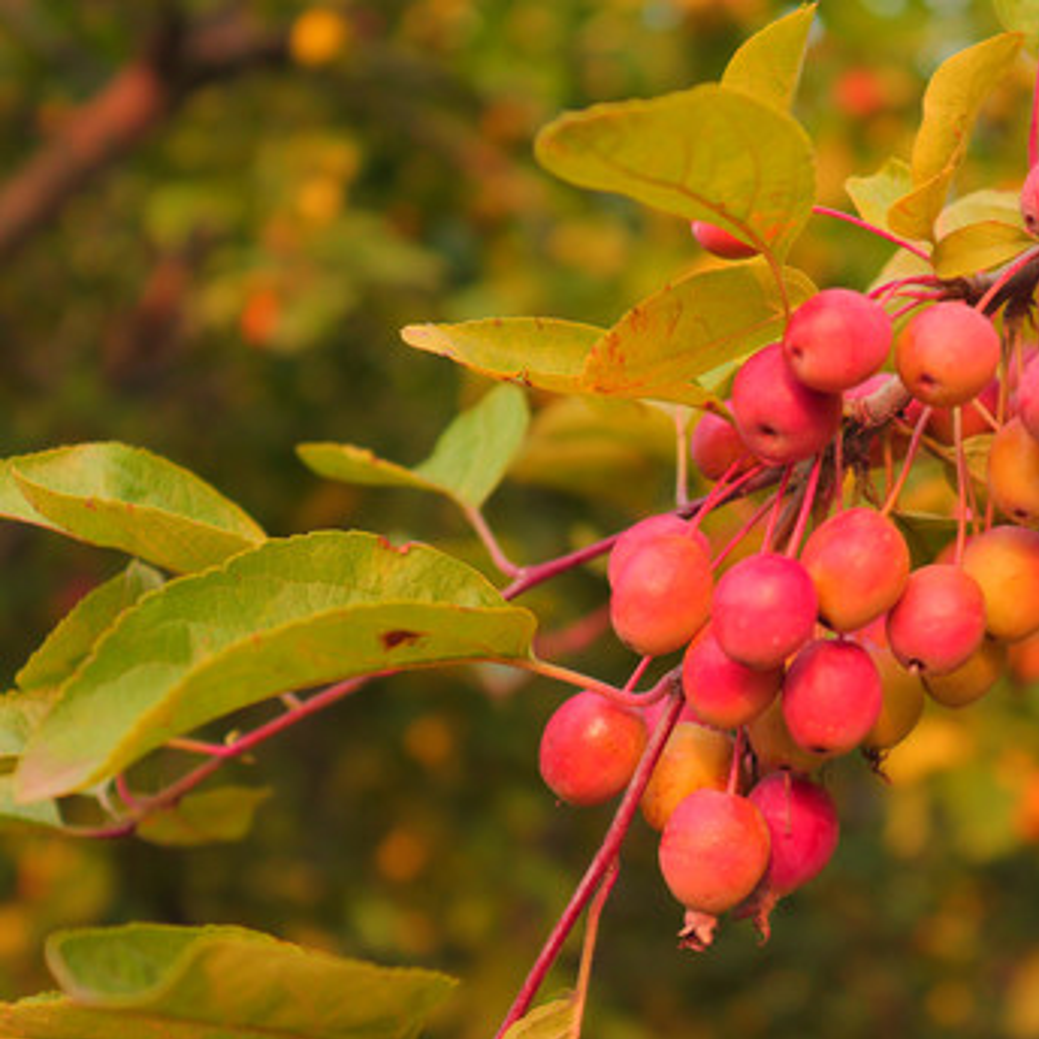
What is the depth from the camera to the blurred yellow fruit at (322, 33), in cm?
165.1
